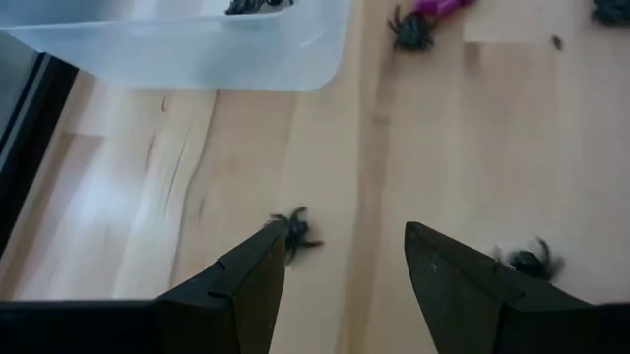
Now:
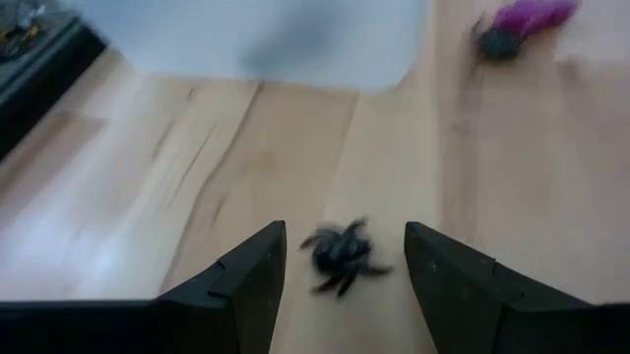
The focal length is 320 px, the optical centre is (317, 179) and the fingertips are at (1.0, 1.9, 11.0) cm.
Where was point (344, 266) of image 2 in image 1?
[293, 243]
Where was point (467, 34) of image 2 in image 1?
[386, 24]
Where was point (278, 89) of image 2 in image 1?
[233, 94]
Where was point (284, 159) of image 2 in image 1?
[245, 161]
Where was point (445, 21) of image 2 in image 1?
[371, 6]
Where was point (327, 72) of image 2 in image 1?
[268, 79]
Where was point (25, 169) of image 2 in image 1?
[50, 189]
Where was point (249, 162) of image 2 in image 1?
[219, 166]
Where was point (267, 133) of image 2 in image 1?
[229, 138]
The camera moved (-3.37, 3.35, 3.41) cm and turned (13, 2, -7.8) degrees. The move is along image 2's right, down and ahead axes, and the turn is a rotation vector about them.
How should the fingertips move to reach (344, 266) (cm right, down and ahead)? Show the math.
Match in image 1: (293, 243)
Lens distortion: small
Without the rotation = (293, 243) rotated by (-13, -2, 7.8) degrees = (265, 319)
Disparity in x = 265 - 344 = -79 px
Pixels from centre = 265 - 317 = -52 px
Depth = (focal length * move right - pixels from centre * move ahead) / disparity = (320 * (-3.37) - (-52) * 3.41) / (-79) = (-1078.4 - (-177.32)) / (-79) = -901.08 / (-79) = 11.4 cm
Right of the camera = (x - centre x) * depth / focal length = (344 - 317) * 11.4 / 320 = 1.0 cm
Down from the camera = (y - centre y) * depth / focal length = (266 - 179) * 11.4 / 320 = 3.1 cm
From the fingertips = (right, down, depth) - fingertips = (1.0, 3.1, 11.4) - (1.0, 1.9, 11.0) = (0.0, 1.2, 0.4) cm
Would closing now pinch that exact spot? maybe
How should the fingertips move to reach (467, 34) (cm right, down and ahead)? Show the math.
Match in image 1: (386, 24)
Lens distortion: small
Without the rotation = (386, 24) rotated by (-13, -2, 7.8) degrees = (384, 116)
Disparity in x = 384 - 467 = -83 px
Pixels from centre = 384 - 317 = 67 px
Depth = (focal length * move right - pixels from centre * move ahead) / disparity = (320 * (-3.37) - 67 * 3.41) / (-83) = (-1078.4 - 228.47) / (-83) = -1306.87 / (-83) = 15.7 cm
Right of the camera ≈ 7.5 cm
Down from the camera ≈ -7.3 cm
From the fingertips = (right, down, depth) - fingertips = (7.5, -7.3, 15.7) - (1.0, 1.9, 11.0) = (6.5, -9.2, 4.7) cm
Would closing now pinch that exact spot? no
